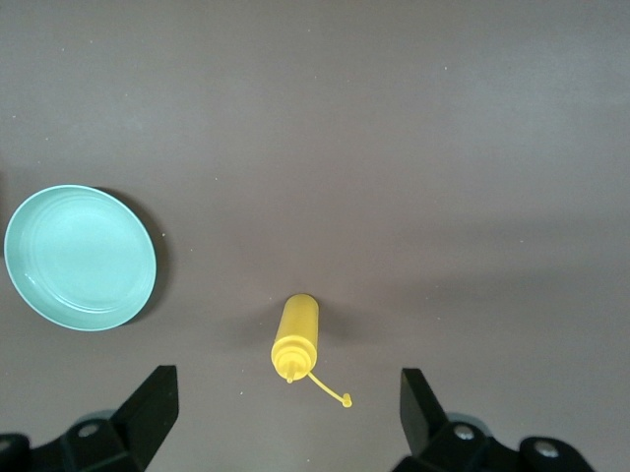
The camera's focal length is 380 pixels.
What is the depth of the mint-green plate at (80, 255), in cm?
48.2
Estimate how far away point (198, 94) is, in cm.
47.2
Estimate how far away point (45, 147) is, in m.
0.490
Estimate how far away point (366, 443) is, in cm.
57.4
